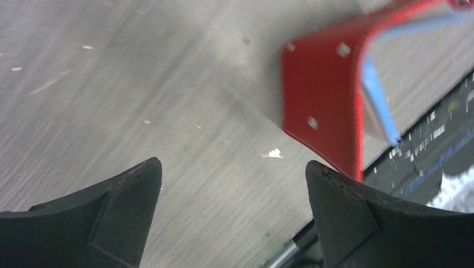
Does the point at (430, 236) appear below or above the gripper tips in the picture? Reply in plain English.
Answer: In the picture, the point at (430, 236) is below the gripper tips.
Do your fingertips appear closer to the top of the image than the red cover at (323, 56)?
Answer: No.
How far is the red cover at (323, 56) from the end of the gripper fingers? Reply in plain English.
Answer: My estimate: 8.7 cm.
